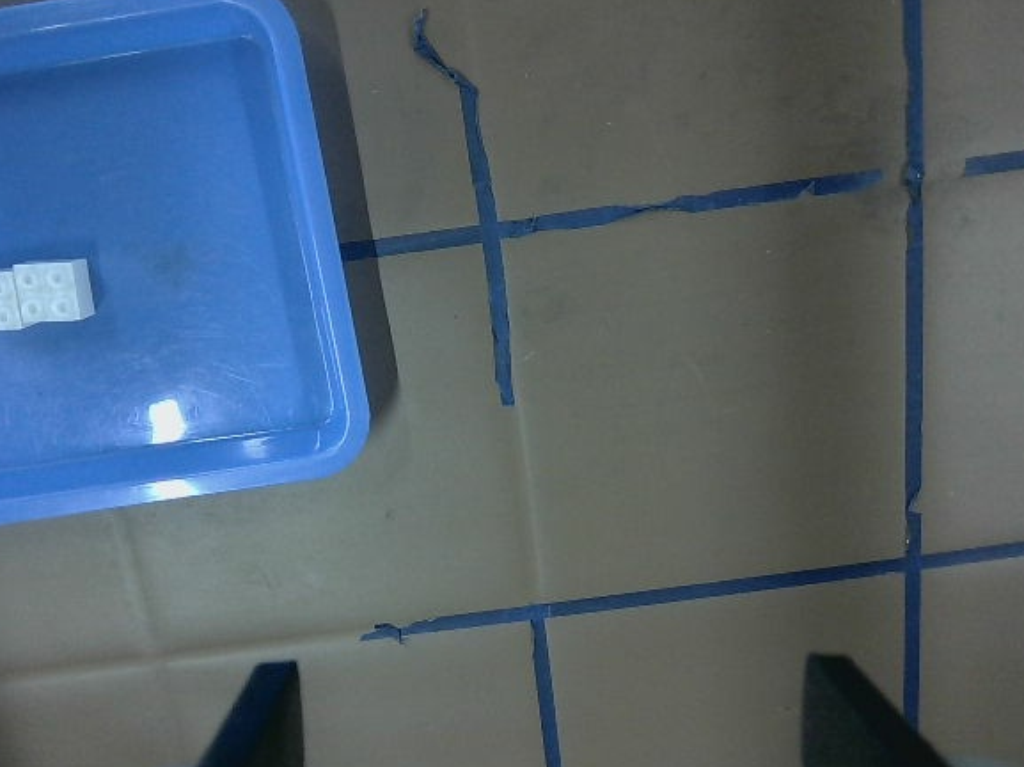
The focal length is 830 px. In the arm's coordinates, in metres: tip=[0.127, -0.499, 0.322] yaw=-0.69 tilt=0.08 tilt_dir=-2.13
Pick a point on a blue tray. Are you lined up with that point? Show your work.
Blue tray: pixel (130, 130)
Going straight down, the gripper lands at: (501, 370)
Gap right in the picture ≈ -0.198 m
Gap up in the picture ≈ 0.138 m
Picture right, in the arm's axes = (cos(yaw), sin(yaw)) = (cos(-0.69), sin(-0.69)) = (0.771, -0.637)
Picture up, in the arm's axes = (-sin(yaw), cos(yaw)) = (0.637, 0.771)
Move = gap right * picture right + gap up * picture up = -0.198 * (0.771, -0.637) + 0.138 * (0.637, 0.771) = (-0.065, 0.233) m
Target = tip + move = (0.127, -0.499) + (-0.065, 0.233) = (0.062, -0.266) m
Distance to move = sqrt((-0.065)^2 + 0.233^2) = 0.242 m
Lined up (within 0.02 m)? 0.242 >= 0.02, so no
